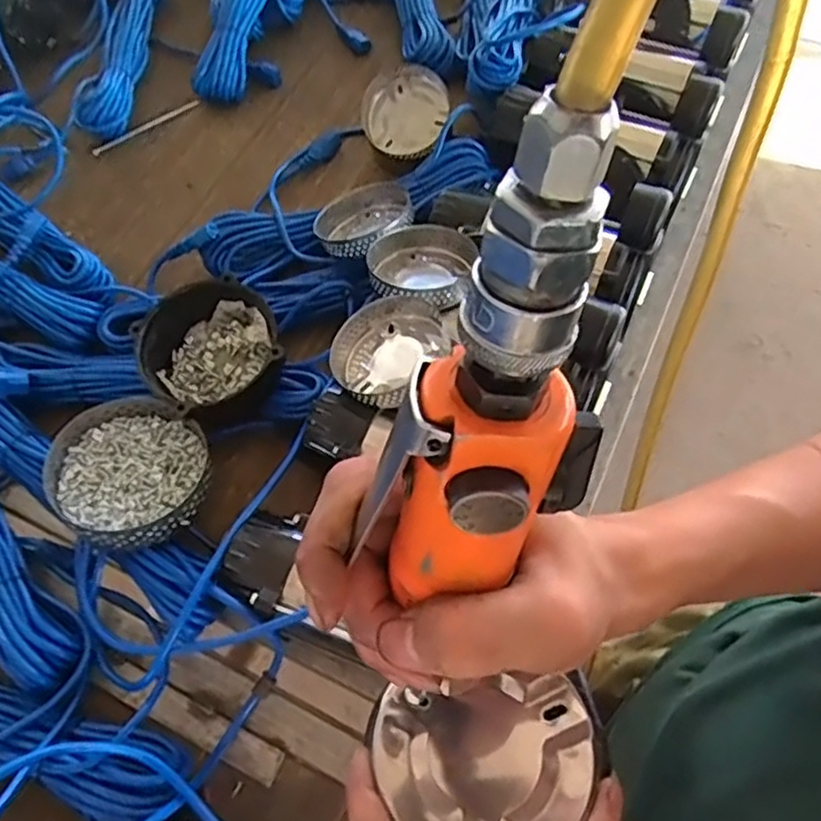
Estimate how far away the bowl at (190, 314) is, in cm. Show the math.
Opposite edges: (212, 278), (212, 430)
True size ≈ 14.4 cm
Size in the image = 430 − 278 = 152 px
Focal length ≈ 670 px
Depth = focal length × true size / size in the image = 670 × 14.4 / 152 = 63.5 cm
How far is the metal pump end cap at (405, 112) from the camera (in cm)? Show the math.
Opposite edges: (405, 63), (405, 161)
True size ≈ 11.9 cm
Size in the image = 161 − 63 = 98 px
Depth = focal length × true size / size in the image = 670 × 11.9 / 98 = 81.4 cm
